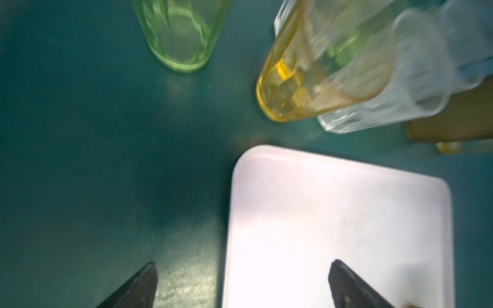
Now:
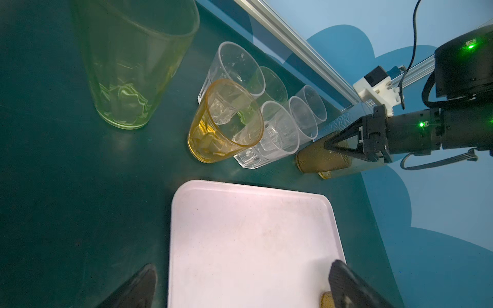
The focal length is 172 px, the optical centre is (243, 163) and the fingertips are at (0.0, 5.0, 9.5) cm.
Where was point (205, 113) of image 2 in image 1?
[294, 41]
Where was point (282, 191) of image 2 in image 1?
[378, 168]
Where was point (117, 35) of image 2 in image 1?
out of view
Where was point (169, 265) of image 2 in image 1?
[227, 246]
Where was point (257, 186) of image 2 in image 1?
[344, 159]
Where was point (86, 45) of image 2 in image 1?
out of view
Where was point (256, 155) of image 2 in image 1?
[353, 114]
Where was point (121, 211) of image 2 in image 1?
[178, 176]
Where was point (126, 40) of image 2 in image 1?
out of view
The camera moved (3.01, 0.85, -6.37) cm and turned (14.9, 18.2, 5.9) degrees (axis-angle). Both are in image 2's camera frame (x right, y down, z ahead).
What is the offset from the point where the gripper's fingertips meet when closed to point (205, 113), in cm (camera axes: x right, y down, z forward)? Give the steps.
Match in image 1: (294, 41)
Lens distortion: small
Corrected for the turn = (294, 41) rotated by (-14.9, -18.2, -5.9) degrees = (226, 100)
Parallax in x = 226 - 205 = 21 px
Pixels from centre = 226 - 243 = -17 px
Depth = (focal length * move right - pixels from centre * move ahead) / parallax = (172 * 3.01 - (-17) * (-6.37)) / 21 = (517.72 - 108.29) / 21 = 409.43 / 21 = 19.5 cm
Right of the camera ≈ -4.3 cm
Down from the camera ≈ -5.4 cm
Offset = (right, down, depth) - fingertips = (-4.3, -5.4, 19.5) - (0.0, 5.0, 9.5) = (-4.3, -10.4, 10.0) cm
Would the fingertips close on that exact spot? no
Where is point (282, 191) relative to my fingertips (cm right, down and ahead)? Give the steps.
Match in image 1: (378, 168)
Lens distortion: small
Corrected for the turn = (378, 168) rotated by (-14.9, -18.2, -5.9) degrees = (310, 200)
Parallax in x = 310 - 282 = 28 px
Pixels from centre = 310 - 243 = 67 px
Depth = (focal length * move right - pixels from centre * move ahead) / parallax = (172 * 3.01 - 67 * (-6.37)) / 28 = (517.72 - (-426.79)) / 28 = 944.51 / 28 = 33.7 cm
Right of the camera ≈ 7.6 cm
Down from the camera ≈ 5.0 cm
Offset = (right, down, depth) - fingertips = (7.6, 5.0, 33.7) - (0.0, 5.0, 9.5) = (7.6, 0.0, 24.2) cm
Would the fingertips close on that exact spot? no
